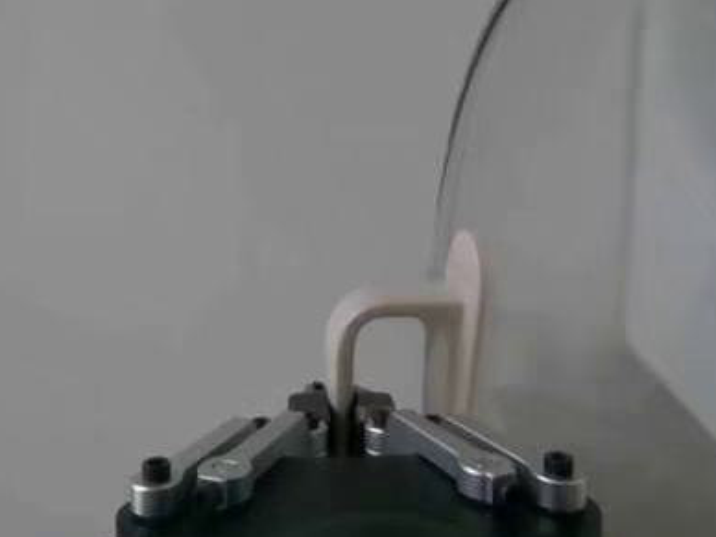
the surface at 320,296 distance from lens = 67.5 centimeters.
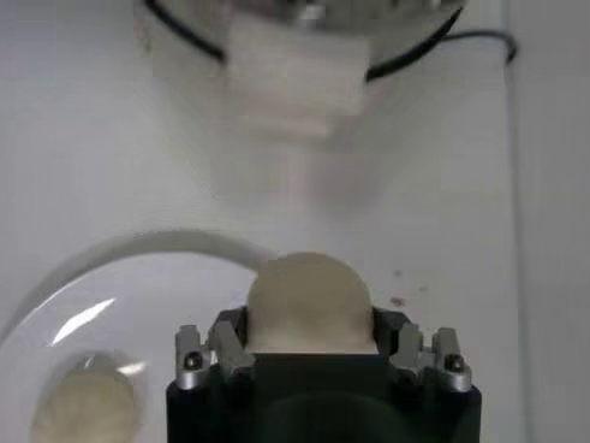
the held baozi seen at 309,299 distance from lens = 21.2 centimeters.
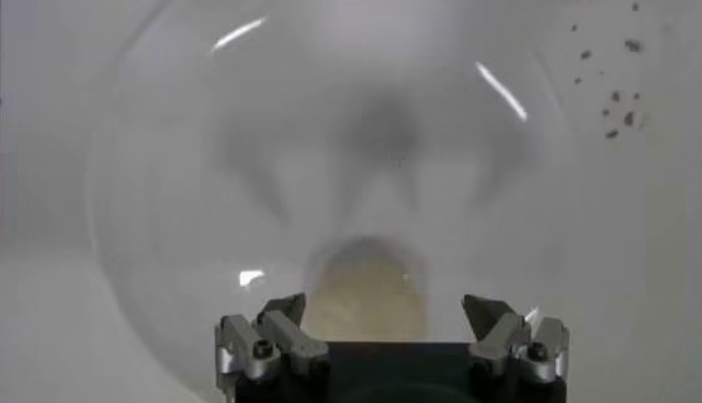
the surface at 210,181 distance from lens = 28.5 centimeters.
